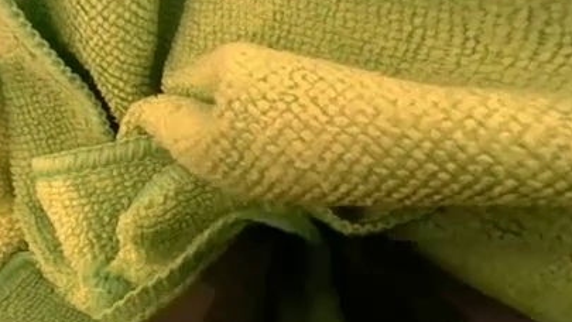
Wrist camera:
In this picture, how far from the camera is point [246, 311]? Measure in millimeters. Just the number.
62
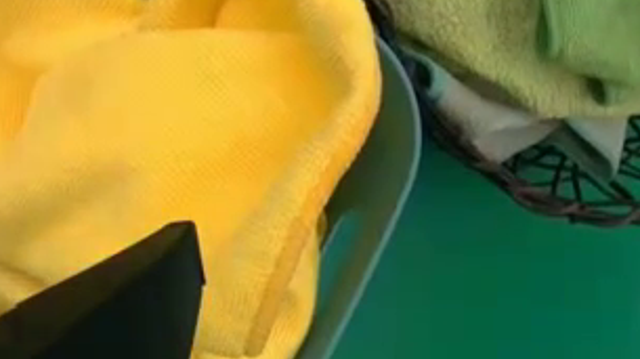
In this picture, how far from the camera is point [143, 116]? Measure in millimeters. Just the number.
216
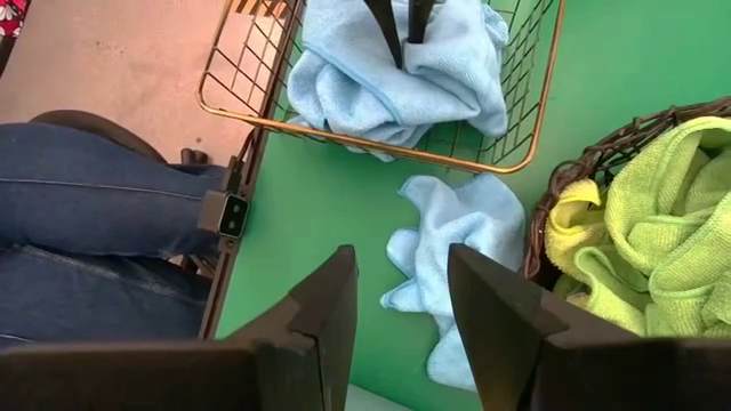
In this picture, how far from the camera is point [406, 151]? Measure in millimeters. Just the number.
299
